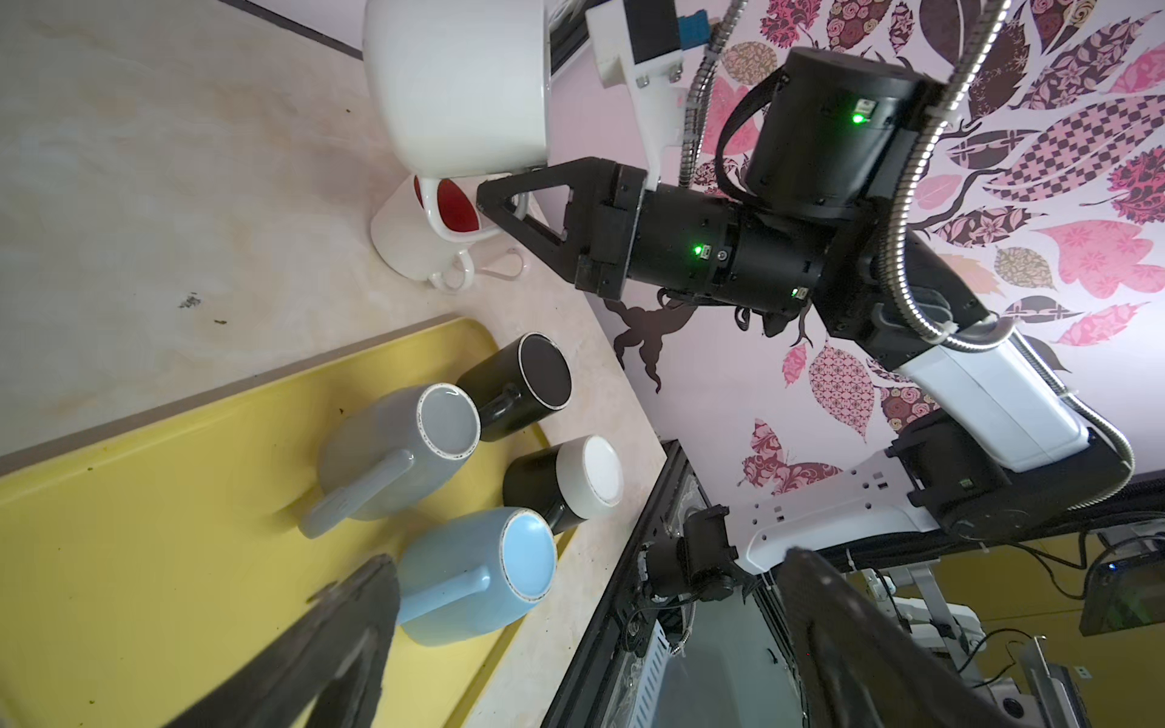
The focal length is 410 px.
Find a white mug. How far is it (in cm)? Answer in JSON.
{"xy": [455, 56], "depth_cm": 19.5}
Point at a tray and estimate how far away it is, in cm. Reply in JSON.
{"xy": [159, 569], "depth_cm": 21.7}
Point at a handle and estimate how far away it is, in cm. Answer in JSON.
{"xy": [346, 498], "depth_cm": 25.0}
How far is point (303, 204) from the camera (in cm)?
37.7
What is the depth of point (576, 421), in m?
0.599
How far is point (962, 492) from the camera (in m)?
0.338
